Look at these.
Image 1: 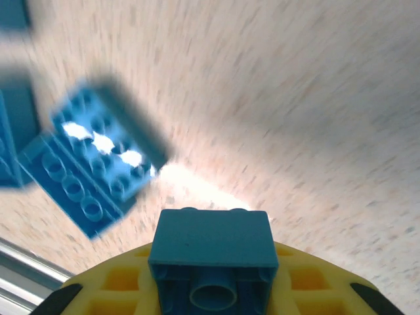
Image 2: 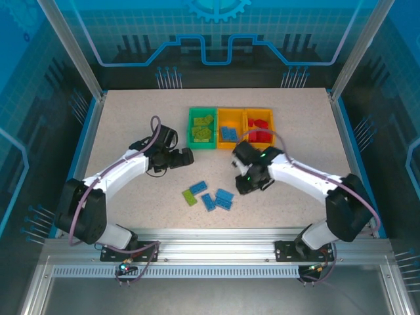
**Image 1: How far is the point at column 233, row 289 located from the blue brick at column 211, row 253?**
approx. 11 millimetres

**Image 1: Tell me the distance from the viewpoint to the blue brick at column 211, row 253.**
approx. 64 millimetres

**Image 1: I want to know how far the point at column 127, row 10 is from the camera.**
approx. 139 millimetres

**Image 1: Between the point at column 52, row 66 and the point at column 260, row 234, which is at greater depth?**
the point at column 52, row 66

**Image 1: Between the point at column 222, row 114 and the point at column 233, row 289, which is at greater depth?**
the point at column 222, row 114

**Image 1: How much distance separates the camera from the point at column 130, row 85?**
approx. 150 millimetres

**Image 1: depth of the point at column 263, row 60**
approx. 137 millimetres

